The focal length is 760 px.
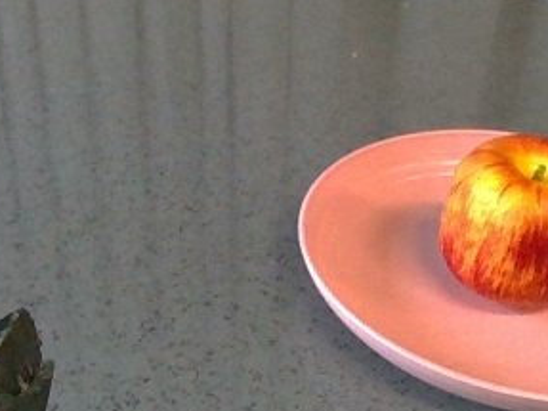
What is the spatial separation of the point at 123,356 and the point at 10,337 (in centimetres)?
22.9

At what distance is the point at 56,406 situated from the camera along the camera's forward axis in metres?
0.290

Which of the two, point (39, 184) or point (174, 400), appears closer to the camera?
point (174, 400)

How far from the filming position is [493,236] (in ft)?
0.987

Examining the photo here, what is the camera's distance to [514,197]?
0.968 feet

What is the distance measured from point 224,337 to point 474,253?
0.356 ft

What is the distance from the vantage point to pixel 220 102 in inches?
20.45

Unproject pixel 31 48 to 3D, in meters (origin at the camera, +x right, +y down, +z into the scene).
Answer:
(-0.192, -0.124, 0.596)

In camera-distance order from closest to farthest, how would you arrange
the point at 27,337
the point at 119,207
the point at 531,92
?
1. the point at 27,337
2. the point at 119,207
3. the point at 531,92

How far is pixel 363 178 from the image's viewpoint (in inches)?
15.43

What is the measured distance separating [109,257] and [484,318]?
17.5cm

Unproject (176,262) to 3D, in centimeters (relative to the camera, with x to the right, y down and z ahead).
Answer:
(-4.6, 2.7, 36.6)

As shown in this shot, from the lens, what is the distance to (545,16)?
2.242 ft

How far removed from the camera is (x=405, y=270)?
14.04 inches

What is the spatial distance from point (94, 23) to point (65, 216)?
29.8 centimetres

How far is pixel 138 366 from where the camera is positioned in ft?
1.011

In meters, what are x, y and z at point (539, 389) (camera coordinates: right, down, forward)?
(0.102, 0.070, 0.295)

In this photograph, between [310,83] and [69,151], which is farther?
[310,83]

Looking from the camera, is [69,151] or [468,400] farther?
[69,151]

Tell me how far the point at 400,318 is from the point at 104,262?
0.141 metres

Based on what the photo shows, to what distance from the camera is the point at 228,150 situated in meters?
0.461

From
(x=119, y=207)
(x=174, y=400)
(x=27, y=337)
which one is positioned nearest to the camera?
(x=27, y=337)

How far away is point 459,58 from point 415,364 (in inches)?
14.75
